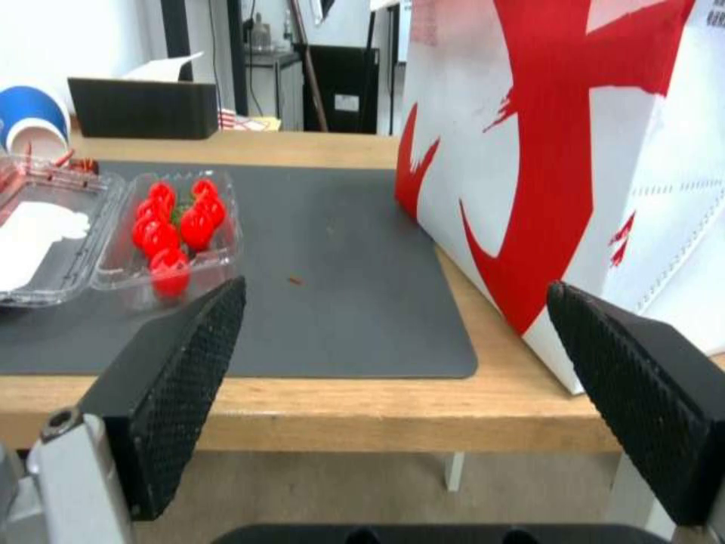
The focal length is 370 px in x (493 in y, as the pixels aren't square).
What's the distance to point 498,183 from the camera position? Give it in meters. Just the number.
0.260
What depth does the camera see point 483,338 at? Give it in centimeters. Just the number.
27.0
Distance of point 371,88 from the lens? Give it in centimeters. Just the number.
267.1
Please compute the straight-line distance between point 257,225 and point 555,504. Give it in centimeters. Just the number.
113.6
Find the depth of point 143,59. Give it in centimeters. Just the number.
84.7
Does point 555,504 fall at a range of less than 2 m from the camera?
Yes
